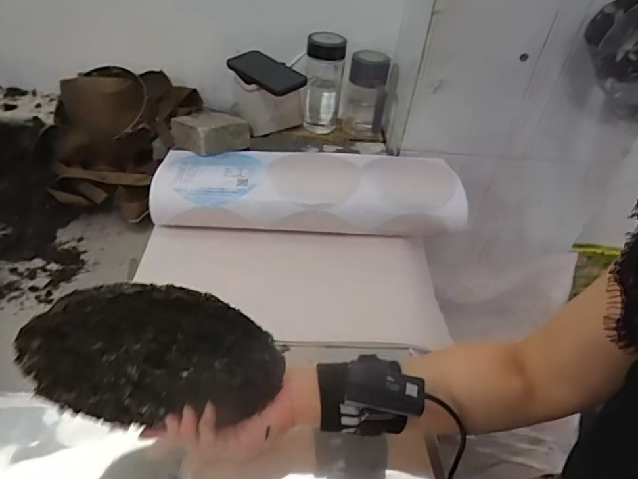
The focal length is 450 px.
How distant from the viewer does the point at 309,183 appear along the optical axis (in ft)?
2.380

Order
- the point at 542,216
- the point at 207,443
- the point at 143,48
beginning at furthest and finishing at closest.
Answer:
1. the point at 542,216
2. the point at 143,48
3. the point at 207,443

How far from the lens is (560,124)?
833 mm

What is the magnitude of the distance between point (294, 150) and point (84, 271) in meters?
0.404

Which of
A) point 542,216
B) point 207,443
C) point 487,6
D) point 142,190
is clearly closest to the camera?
point 207,443

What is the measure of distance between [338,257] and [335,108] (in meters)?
0.387

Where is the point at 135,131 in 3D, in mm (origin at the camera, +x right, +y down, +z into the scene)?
(-332, -195, 812)

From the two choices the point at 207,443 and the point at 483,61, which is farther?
the point at 483,61

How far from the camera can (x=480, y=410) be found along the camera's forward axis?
1.396 feet

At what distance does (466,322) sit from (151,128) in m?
0.696

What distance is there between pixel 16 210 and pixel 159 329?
0.524 meters

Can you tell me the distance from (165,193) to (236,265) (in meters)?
0.156

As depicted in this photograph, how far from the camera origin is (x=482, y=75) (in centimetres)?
84.5

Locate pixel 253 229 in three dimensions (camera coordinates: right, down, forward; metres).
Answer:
(-0.106, -0.017, 0.726)

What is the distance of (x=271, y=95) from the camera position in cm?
84.0

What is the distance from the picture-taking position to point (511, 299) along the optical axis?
0.860m

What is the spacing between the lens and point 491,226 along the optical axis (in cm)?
96.5

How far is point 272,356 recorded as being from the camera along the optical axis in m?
0.361

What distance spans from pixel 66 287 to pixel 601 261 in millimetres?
1317

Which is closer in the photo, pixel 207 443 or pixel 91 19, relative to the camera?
pixel 207 443

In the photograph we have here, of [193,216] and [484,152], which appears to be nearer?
[193,216]

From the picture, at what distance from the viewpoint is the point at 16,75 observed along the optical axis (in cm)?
91.3

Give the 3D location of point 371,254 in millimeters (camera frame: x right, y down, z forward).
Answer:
(92, 26, 789)
